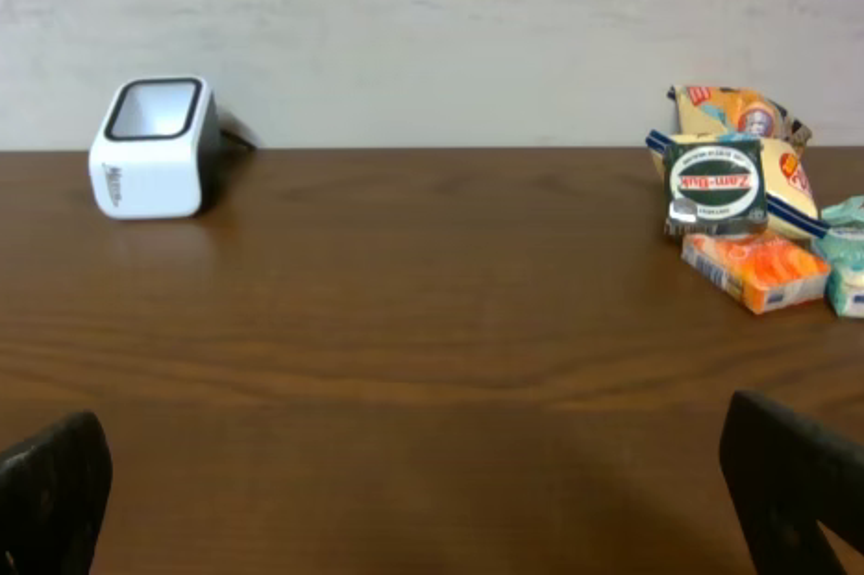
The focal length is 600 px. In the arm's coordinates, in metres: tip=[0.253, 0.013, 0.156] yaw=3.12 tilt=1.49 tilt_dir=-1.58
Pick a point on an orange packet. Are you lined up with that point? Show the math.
Orange packet: at (761, 269)
Going straight down, the gripper lands: below the picture
Error right in the picture ~ 0.219 m
Error up in the picture ~ 0.257 m
Picture right, in the arm's axes = (cos(yaw), sin(yaw)) = (cos(3.12), sin(3.12)) = (-1.000, 0.022)
Picture up, in the arm's axes = (-sin(yaw), cos(yaw)) = (-0.022, -1.000)
Move = error right * picture right + error up * picture up = 0.219 * (-1.000, 0.022) + 0.257 * (-0.022, -1.000) = (-0.225, -0.252) m
New position = tip + move = (0.253, 0.013) + (-0.225, -0.252) = (0.028, -0.239) m
Distance to move = sqrt((-0.225)**2 + (-0.252)**2) = 0.338 m
Lined up (within 0.02 m)? 0.338 >= 0.02, so no
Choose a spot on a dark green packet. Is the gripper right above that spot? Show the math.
Dark green packet: at (715, 185)
Going straight down, the gripper lands: below the picture
Error right in the picture ~ 0.209 m
Error up in the picture ~ 0.317 m
Picture right, in the arm's axes = (cos(yaw), sin(yaw)) = (cos(3.12), sin(3.12)) = (-1.000, 0.022)
Picture up, in the arm's axes = (-sin(yaw), cos(yaw)) = (-0.022, -1.000)
Move = error right * picture right + error up * picture up = 0.209 * (-1.000, 0.022) + 0.317 * (-0.022, -1.000) = (-0.216, -0.312) m
New position = tip + move = (0.253, 0.013) + (-0.216, -0.312) = (0.037, -0.299) m
Distance to move = sqrt((-0.216)**2 + (-0.312)**2) = 0.379 m
Lined up (within 0.02 m)? 0.379 >= 0.02, so no
